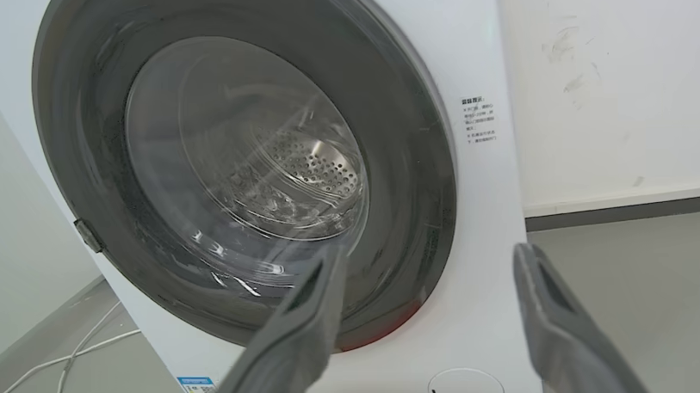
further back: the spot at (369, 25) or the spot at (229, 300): spot at (229, 300)
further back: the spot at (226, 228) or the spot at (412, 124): spot at (226, 228)
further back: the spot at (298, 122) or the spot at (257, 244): spot at (257, 244)
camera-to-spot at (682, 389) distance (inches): 22.5
